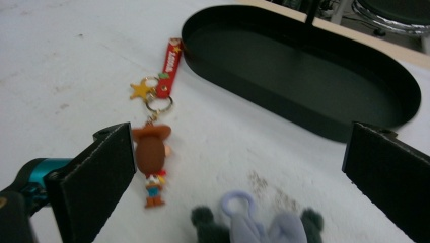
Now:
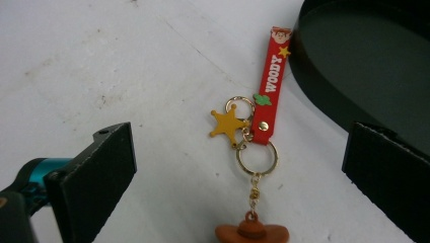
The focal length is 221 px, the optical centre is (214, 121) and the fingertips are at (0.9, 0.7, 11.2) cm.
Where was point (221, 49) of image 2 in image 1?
[140, 55]
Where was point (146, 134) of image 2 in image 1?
[87, 103]
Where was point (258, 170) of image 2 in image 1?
[158, 109]
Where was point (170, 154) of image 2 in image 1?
[103, 112]
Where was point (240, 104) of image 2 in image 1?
[150, 80]
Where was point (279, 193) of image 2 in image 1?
[174, 121]
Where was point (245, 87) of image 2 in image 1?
[154, 72]
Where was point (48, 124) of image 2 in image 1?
[14, 107]
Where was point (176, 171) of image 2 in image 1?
[107, 120]
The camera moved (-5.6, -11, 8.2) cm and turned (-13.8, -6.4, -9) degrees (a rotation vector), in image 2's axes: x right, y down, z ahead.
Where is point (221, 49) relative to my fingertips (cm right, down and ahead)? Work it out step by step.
Match in image 1: (140, 55)
Lens distortion: small
With the camera's turn undone = (140, 55) rotated by (13.8, 6.4, 9) degrees = (176, -16)
Disparity in y = -16 - 49 = -65 px
Pixels from centre = -16 - 121 = -137 px
Depth = (focal length * move down - pixels from centre * move ahead) / disparity = (221 * (-11) - (-137) * 8.2) / (-65) = (-2431 - (-1123.4)) / (-65) = -1307.6 / (-65) = 20.1 cm
Right of the camera = (x - centre x) * depth / focal length = (221 - 214) * 20.1 / 221 = 0.6 cm
Down from the camera = (y - centre y) * depth / focal length = (49 - 121) * 20.1 / 221 = -6.5 cm
From the fingertips = (right, down, depth) - fingertips = (0.6, -6.5, 20.1) - (0.9, 0.7, 11.2) = (-0.3, -7.2, 8.9) cm
Would the fingertips close on that exact spot? no
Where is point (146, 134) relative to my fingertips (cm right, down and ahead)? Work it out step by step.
Match in image 1: (87, 103)
Lens distortion: small
With the camera's turn undone = (87, 103) rotated by (13.8, 6.4, 9) degrees = (120, 32)
Disparity in y = 32 - 134 = -102 px
Pixels from centre = 32 - 121 = -89 px
Depth = (focal length * move down - pixels from centre * move ahead) / disparity = (221 * (-11) - (-89) * 8.2) / (-102) = (-2431 - (-729.8)) / (-102) = -1701.2 / (-102) = 16.7 cm
Right of the camera = (x - centre x) * depth / focal length = (146 - 214) * 16.7 / 221 = -5.1 cm
Down from the camera = (y - centre y) * depth / focal length = (134 - 121) * 16.7 / 221 = 1.0 cm
From the fingertips = (right, down, depth) - fingertips = (-5.1, 1.0, 16.7) - (0.9, 0.7, 11.2) = (-6.0, 0.3, 5.5) cm
Would the fingertips close on that exact spot? no
